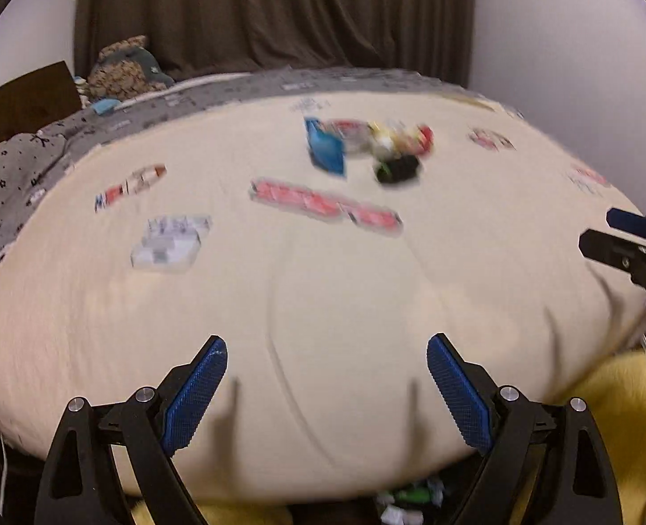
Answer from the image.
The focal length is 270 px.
The actual distance between the cream blanket at (329, 298) and point (468, 247) is close to 4.8 in.
The range from the camera to point (268, 66) is 47.8 in.
Seen from the camera, the cream blanket at (329, 298) lies at a depth of 6.6 in.
From the viewpoint of this photo, point (235, 176) is 11.3 in away.
The depth of point (109, 291) is 6.7 in.
The photo places the blue packet at (326, 151) at a depth of 10.6 in.
For point (296, 495) versus point (266, 190), closer to the camera is point (296, 495).
